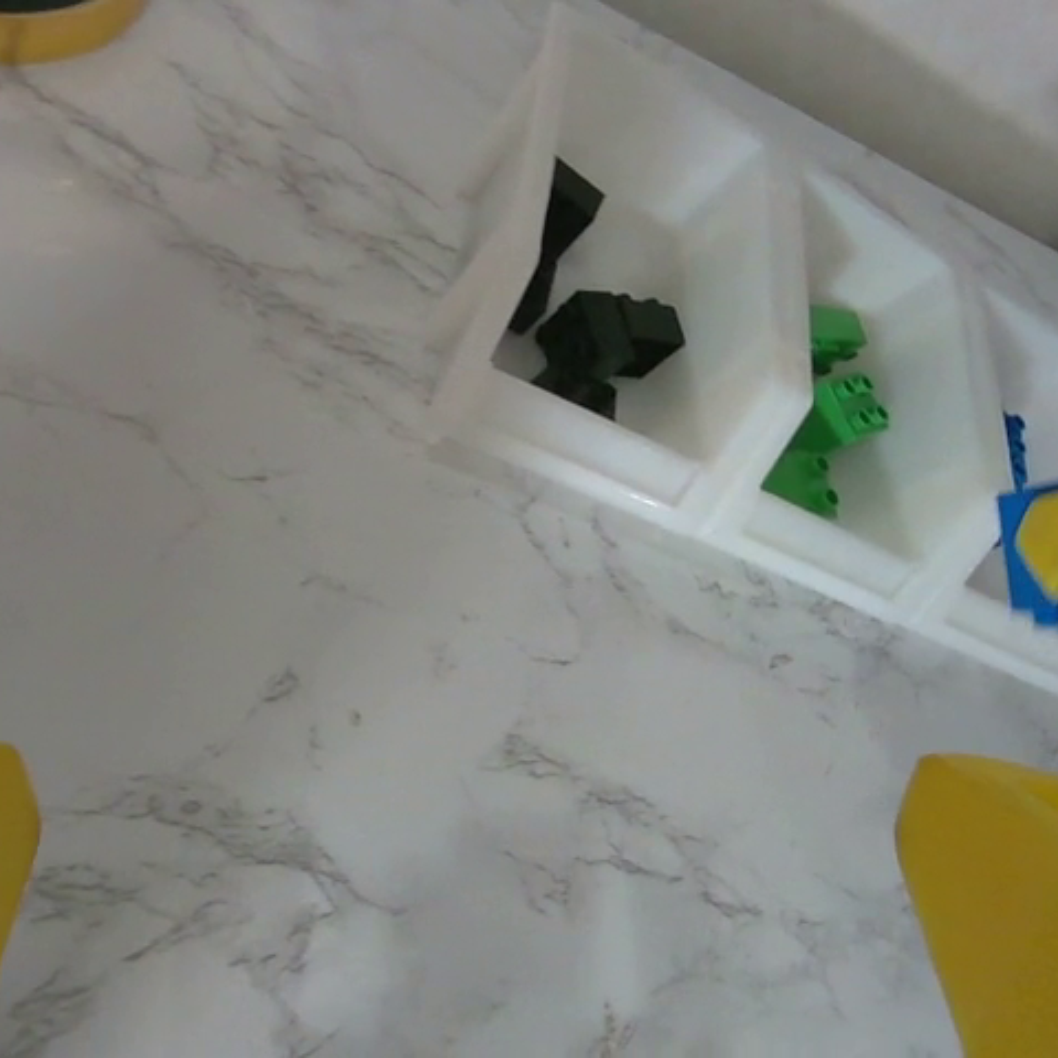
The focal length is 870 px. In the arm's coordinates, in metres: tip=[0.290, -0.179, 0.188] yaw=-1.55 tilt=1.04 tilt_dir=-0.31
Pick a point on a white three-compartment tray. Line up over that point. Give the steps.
White three-compartment tray: pixel (721, 225)
Where the gripper would land: (152, 867)
Gap right in the picture: about 0.193 m
Gap up in the picture: about 0.274 m
Picture right, in the arm's axes = (cos(yaw), sin(yaw)) = (cos(-1.55), sin(-1.55)) = (0.021, -1.000)
Picture up, in the arm's axes = (-sin(yaw), cos(yaw)) = (1.000, 0.021)
Move = gap right * picture right + gap up * picture up = 0.193 * (0.021, -1.000) + 0.274 * (1.000, 0.021) = (0.278, -0.187) m
New position = tip + move = (0.290, -0.179) + (0.278, -0.187) = (0.568, -0.366) m
Length of the move = sqrt(0.278^2 + (-0.187)^2) = 0.335 m
Lined up already (within 0.02 m)? 0.335 >= 0.02, so no
